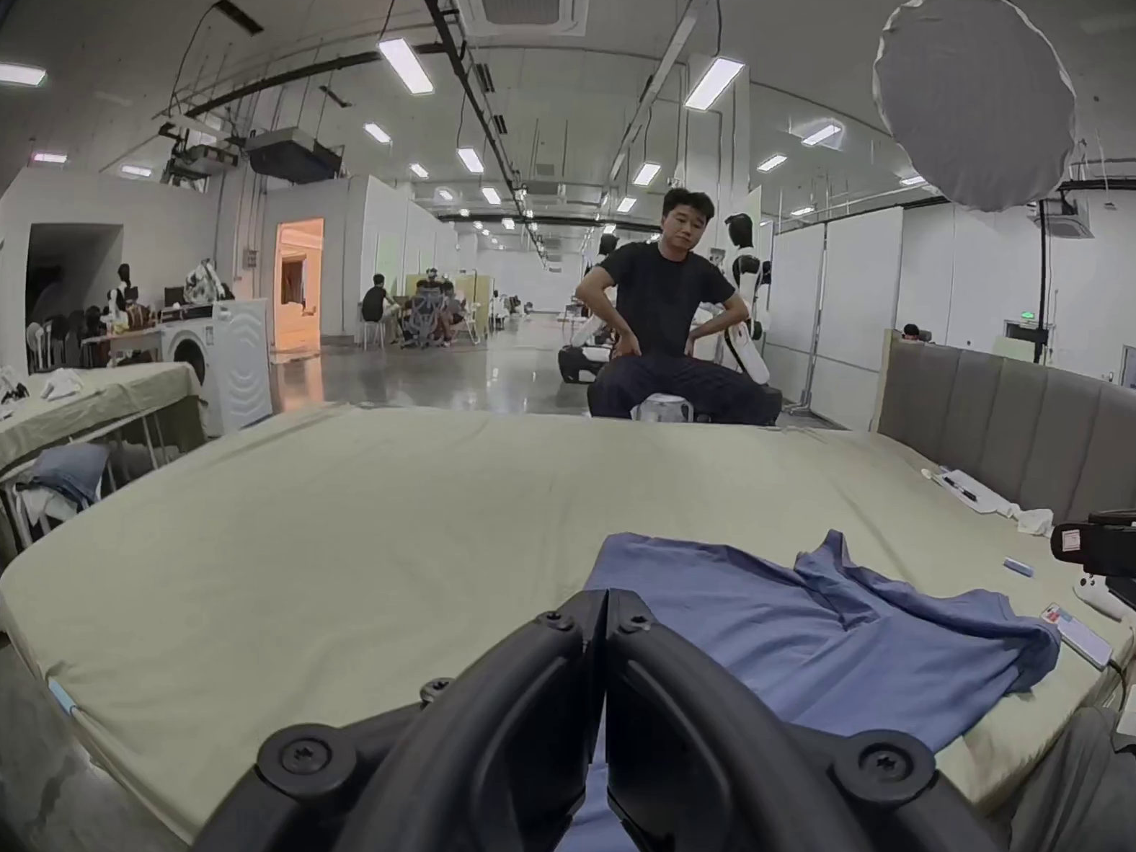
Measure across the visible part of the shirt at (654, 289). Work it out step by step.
Physical size ≈ 42.7 cm
Edge pixels: (610, 254), (691, 320)
Size in the image = √((691 - 610)² + (320 - 254)²) = 104 px
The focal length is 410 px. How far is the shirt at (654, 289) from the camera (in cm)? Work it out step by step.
Depth = focal length × physical size / size in the image = 410 × 42.7 / 104 = 168.3 cm
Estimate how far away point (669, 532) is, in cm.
59.9
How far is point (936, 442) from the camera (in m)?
0.97
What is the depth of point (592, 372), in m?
4.12
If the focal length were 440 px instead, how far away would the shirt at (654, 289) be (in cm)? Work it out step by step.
Depth = focal length × physical size / size in the image = 440 × 42.7 / 104 = 180.7 cm
